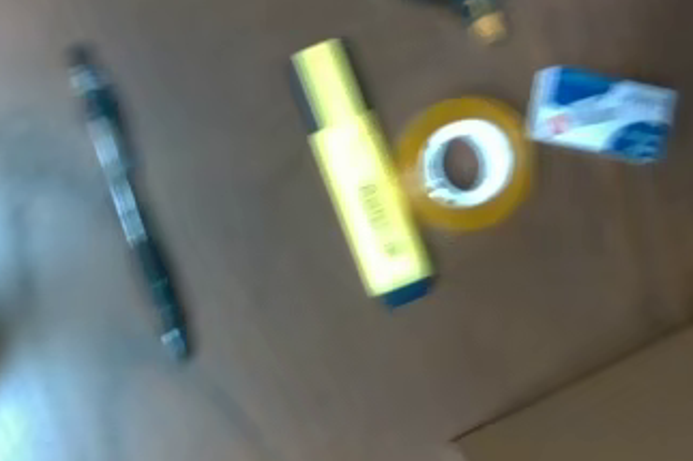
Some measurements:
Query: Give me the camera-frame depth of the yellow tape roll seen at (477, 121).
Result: I'd say 28.9 centimeters.
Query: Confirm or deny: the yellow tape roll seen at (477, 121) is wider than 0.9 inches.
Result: yes
